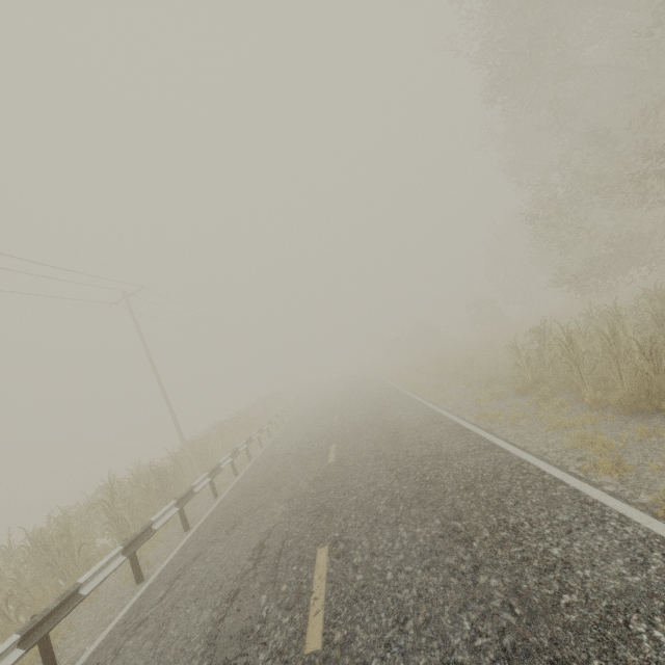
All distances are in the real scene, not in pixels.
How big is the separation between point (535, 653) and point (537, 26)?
20.3 meters

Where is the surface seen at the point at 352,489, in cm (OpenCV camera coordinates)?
(41, 316, 668)

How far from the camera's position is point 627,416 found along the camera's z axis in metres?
6.15

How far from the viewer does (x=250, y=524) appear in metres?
6.94

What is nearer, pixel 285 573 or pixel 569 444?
pixel 285 573

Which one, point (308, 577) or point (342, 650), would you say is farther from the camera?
point (308, 577)

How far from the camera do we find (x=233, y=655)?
355 centimetres

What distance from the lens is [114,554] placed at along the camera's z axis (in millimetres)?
6012

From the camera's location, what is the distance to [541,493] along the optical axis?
177 inches

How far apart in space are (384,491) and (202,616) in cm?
328

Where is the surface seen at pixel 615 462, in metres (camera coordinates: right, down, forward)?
(3.93, 1.81, 4.61)

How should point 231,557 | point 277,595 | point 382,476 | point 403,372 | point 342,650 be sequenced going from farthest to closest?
1. point 403,372
2. point 382,476
3. point 231,557
4. point 277,595
5. point 342,650

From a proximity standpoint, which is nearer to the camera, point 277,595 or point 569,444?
point 277,595

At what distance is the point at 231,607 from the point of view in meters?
4.39

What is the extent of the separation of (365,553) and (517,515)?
2021mm

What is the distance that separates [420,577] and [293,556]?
7.17 ft

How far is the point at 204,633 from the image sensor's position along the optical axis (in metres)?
4.09

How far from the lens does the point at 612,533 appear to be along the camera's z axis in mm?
3420

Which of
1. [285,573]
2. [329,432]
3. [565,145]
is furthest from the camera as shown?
[565,145]

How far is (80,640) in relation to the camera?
5.46 metres

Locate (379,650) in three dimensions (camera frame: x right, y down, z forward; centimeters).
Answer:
(42, 284, 296)
